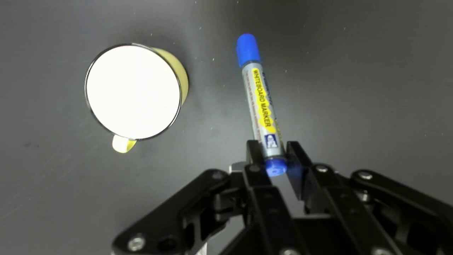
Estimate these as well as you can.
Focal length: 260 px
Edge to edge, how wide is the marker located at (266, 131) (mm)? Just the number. 16
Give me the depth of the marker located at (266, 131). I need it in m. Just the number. 0.170
